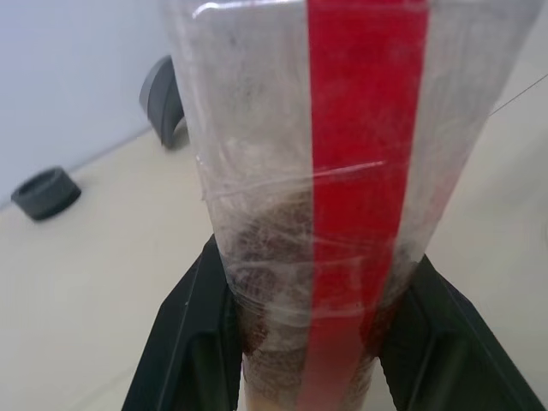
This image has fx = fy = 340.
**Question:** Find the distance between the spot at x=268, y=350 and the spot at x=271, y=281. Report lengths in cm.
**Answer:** The spot at x=268, y=350 and the spot at x=271, y=281 are 1.7 cm apart.

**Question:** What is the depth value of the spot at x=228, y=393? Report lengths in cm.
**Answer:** The spot at x=228, y=393 is at a depth of 6.3 cm.

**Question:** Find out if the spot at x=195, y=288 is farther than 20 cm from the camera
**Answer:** no

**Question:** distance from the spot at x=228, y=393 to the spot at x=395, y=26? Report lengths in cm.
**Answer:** The vector from the spot at x=228, y=393 to the spot at x=395, y=26 has a length of 7.3 cm.

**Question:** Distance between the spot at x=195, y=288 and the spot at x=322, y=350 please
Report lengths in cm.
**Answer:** Going straight from the spot at x=195, y=288 to the spot at x=322, y=350 covers 2.7 cm.

